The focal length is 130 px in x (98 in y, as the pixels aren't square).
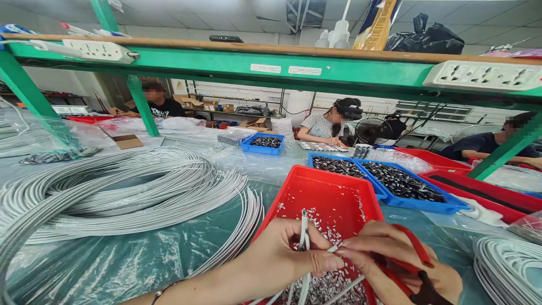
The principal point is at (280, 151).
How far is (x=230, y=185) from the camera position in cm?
47.6

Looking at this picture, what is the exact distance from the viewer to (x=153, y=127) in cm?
86.1

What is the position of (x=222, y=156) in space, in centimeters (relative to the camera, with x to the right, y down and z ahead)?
(-31.2, 3.3, 70.5)

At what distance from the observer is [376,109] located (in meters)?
2.733

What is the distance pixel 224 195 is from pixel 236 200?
0.047 meters

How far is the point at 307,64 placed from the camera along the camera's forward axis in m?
0.303

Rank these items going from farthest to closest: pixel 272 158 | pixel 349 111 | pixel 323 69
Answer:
pixel 349 111, pixel 272 158, pixel 323 69

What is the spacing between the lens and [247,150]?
0.806 m

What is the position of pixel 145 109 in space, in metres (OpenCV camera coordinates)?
(-0.803, -0.328, 0.779)

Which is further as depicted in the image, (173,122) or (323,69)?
(173,122)

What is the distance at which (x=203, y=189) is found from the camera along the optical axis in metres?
0.445

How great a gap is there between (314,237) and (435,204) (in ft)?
1.949

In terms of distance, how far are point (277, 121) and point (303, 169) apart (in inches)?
88.70

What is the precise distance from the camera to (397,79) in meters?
0.286

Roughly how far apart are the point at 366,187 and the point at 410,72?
383mm

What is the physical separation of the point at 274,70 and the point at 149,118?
939mm

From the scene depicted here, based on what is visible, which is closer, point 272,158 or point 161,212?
point 161,212

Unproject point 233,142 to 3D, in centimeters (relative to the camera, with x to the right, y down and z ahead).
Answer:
(-31.7, -7.6, 88.1)

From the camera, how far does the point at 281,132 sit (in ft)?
8.047

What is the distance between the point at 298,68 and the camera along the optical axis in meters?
0.307

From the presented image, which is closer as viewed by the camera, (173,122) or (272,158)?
(272,158)

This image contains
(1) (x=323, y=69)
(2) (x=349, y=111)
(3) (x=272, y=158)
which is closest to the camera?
(1) (x=323, y=69)

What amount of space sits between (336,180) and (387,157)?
566mm
